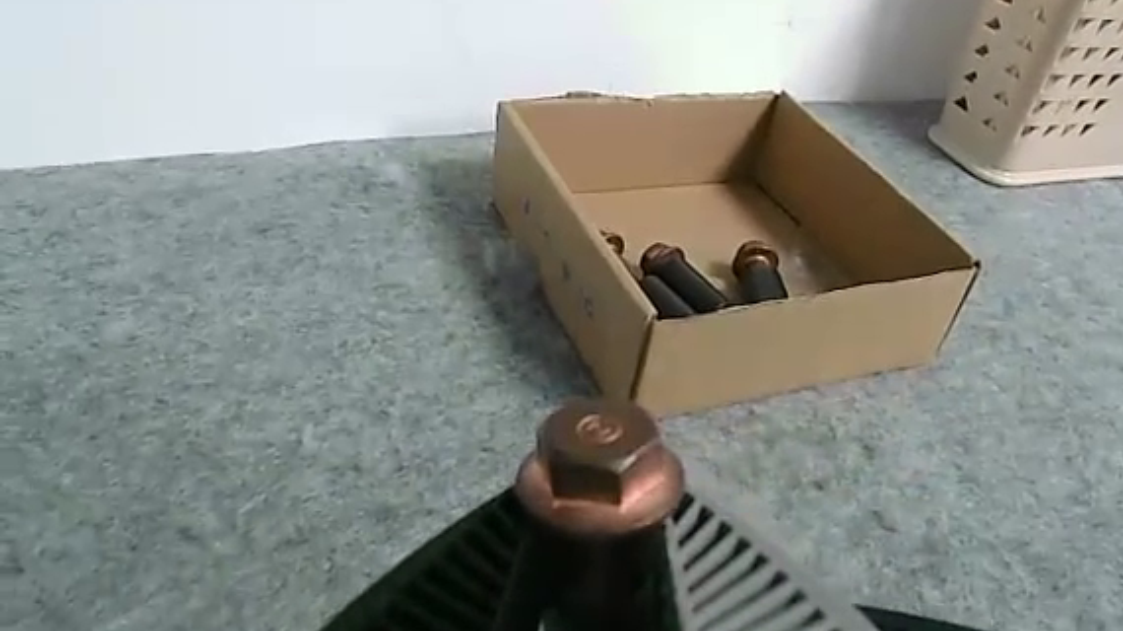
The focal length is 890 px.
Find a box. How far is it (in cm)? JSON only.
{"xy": [592, 302], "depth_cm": 36.8}
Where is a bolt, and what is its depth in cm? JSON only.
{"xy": [597, 460], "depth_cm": 10.8}
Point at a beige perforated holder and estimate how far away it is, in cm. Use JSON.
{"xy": [1104, 26], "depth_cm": 53.1}
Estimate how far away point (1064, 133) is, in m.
0.58
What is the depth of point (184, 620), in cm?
26.7
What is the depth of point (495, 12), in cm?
50.0
